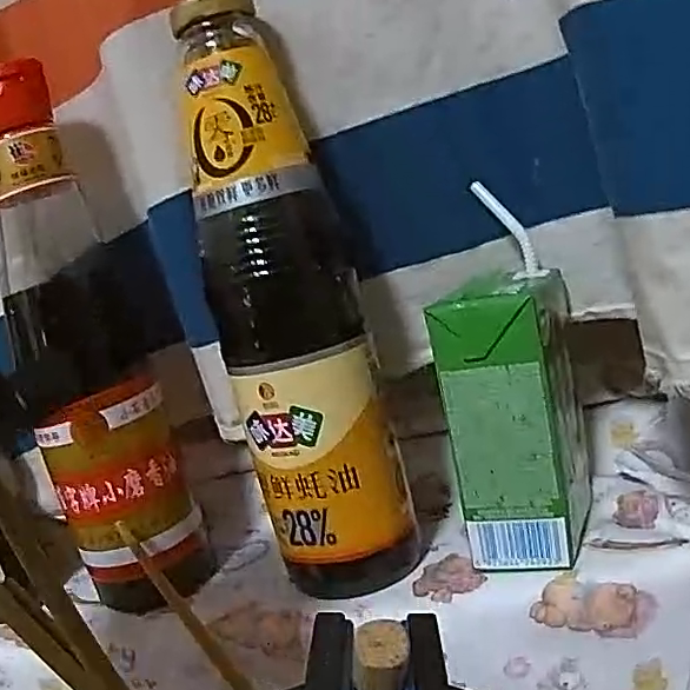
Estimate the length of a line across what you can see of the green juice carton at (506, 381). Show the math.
Actual size ≈ 15.8 cm
Edges: (478, 184), (533, 570)
Size in pixels = sqrt((533 - 478)^2 + (570 - 184)^2) = 390 px
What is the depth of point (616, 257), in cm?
28.1
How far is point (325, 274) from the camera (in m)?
0.260
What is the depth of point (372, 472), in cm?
27.9
